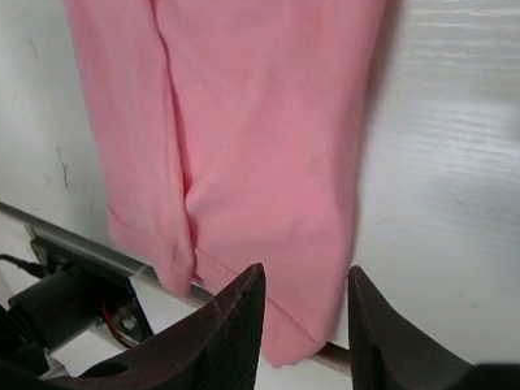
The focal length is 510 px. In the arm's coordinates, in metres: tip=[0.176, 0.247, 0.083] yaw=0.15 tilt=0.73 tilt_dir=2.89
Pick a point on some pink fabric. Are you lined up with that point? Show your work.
Pink fabric: pixel (225, 18)
Where the gripper would land, going straight down: (429, 178)
Gap right in the image ~ -0.103 m
Gap up in the image ~ 0.043 m
Image right, in the arm's axes = (cos(yaw), sin(yaw)) = (cos(0.15), sin(0.15)) = (0.989, 0.149)
Image up, in the arm's axes = (-sin(yaw), cos(yaw)) = (-0.149, 0.989)
Move = gap right * image right + gap up * image up = -0.103 * (0.989, 0.149) + 0.043 * (-0.149, 0.989) = (-0.108, 0.027) m
Target = tip + move = (0.176, 0.247) + (-0.108, 0.027) = (0.068, 0.274) m
Length of the move = sqrt((-0.108)**2 + 0.027**2) = 0.111 m
Lined up (within 0.02 m)? 0.111 >= 0.02, so no
